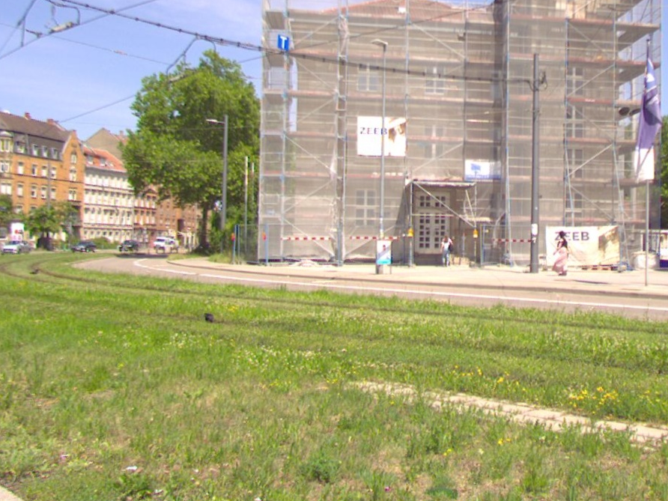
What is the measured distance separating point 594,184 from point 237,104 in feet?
120

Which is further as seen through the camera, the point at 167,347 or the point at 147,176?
the point at 147,176

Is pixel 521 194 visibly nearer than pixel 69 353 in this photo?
No

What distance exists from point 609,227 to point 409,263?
38.4 feet

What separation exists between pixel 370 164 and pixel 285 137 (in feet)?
15.2

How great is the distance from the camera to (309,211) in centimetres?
3932

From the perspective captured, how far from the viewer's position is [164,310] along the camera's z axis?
15.1 meters

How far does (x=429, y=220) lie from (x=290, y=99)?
943cm

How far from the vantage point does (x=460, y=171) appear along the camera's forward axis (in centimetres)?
3779

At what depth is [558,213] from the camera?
37.9 m

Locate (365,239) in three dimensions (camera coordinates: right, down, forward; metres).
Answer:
(1.72, -0.59, 39.27)

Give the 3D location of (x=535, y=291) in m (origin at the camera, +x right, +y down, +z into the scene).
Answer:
(5.55, 1.12, 20.09)

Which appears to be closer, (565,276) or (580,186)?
(565,276)

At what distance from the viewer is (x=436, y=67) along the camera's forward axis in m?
38.4

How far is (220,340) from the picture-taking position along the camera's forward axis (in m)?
10.1

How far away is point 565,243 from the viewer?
26610 mm

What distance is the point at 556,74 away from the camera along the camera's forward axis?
38.0 meters

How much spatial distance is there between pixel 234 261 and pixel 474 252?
1268 centimetres

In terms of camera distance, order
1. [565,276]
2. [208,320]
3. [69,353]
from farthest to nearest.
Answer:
1. [565,276]
2. [208,320]
3. [69,353]

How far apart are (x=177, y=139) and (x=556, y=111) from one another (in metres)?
36.7

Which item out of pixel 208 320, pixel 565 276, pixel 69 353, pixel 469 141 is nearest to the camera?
pixel 69 353

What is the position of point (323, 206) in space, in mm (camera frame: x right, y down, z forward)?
(-474, -2231, 39268)

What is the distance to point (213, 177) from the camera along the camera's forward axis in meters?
62.4
